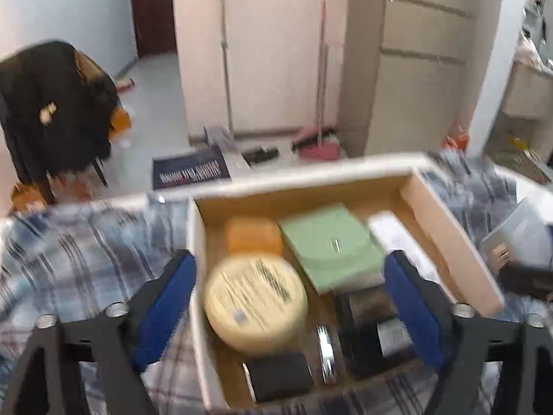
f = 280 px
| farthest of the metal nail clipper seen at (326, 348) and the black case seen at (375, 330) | The metal nail clipper |
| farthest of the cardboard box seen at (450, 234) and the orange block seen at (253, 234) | The cardboard box |
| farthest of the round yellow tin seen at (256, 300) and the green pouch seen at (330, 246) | The green pouch |
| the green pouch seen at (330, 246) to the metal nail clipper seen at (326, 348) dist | 88 mm |
